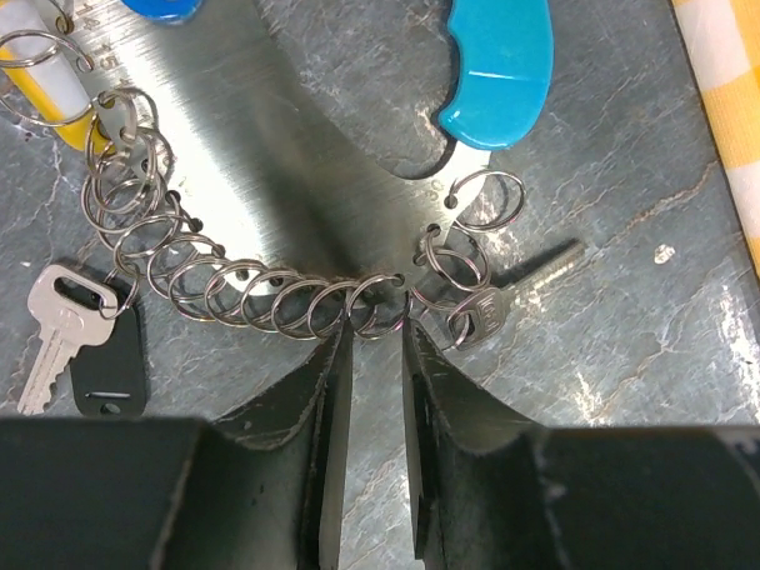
Sideways move to line up with the black-tagged key at (109, 376), please. Use centimetres. Return JSON. Count right as positive.
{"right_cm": -8.2}
